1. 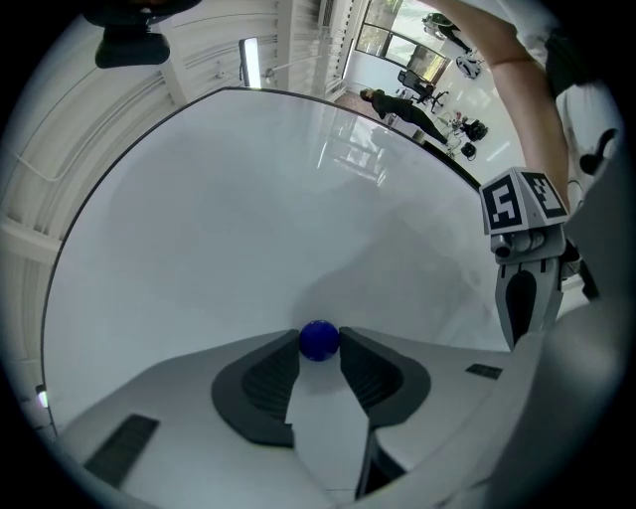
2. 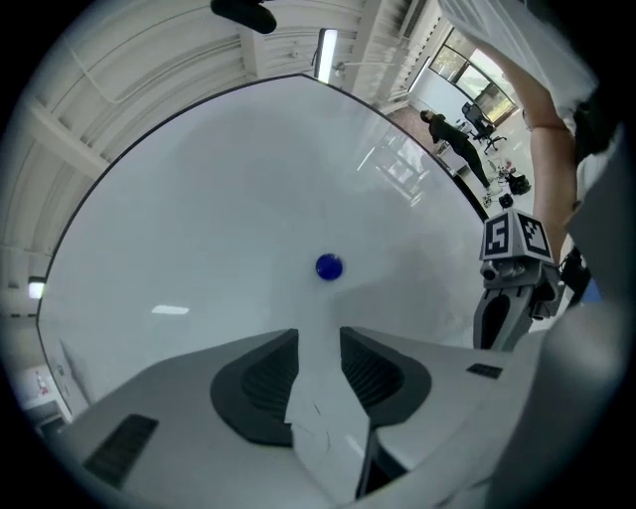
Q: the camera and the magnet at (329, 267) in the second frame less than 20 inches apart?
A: Yes
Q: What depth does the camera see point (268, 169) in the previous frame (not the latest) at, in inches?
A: Around 7.8 inches
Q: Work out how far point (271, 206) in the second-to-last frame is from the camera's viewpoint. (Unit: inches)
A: Around 7.1 inches
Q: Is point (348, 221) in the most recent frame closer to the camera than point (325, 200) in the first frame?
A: No
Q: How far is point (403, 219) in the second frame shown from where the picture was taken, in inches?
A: Around 10.2 inches
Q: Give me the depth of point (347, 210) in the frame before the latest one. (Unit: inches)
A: Around 7.8 inches
